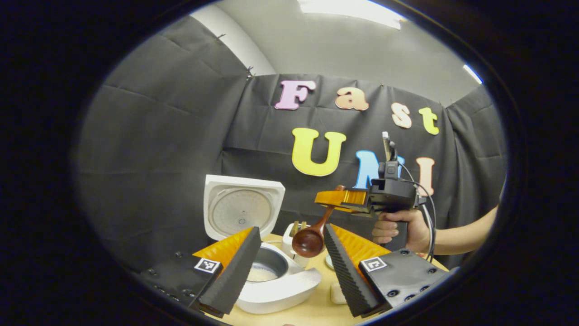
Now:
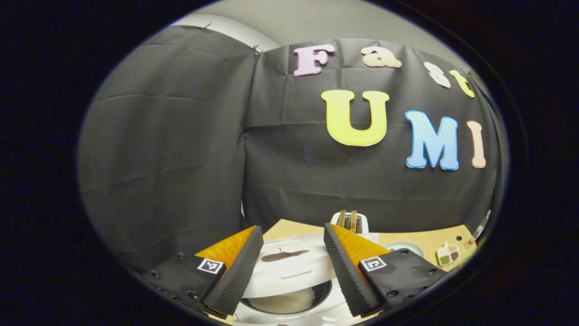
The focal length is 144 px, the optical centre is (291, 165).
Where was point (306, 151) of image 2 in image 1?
[272, 174]
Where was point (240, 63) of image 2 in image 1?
[233, 84]
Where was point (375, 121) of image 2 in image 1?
[330, 158]
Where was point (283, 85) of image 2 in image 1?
[264, 115]
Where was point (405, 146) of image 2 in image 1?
[352, 178]
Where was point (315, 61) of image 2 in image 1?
[295, 97]
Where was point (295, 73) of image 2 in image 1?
[276, 106]
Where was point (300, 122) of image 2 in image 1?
[271, 150]
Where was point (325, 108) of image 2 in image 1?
[293, 143]
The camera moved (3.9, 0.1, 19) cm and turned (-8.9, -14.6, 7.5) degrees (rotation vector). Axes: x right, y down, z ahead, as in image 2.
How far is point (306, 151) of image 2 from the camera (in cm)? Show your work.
In image 1: (272, 174)
Lens distortion: small
Without the rotation = (272, 174) rotated by (8.9, 14.6, -7.5) degrees = (309, 152)
Disparity in x = 309 - 306 = 3 px, too small to triangulate
Estimated depth ≈ 75.1 cm
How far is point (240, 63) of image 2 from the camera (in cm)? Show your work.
In image 1: (233, 84)
Lens distortion: too large to triangulate
Estimated depth ≈ 76.1 cm
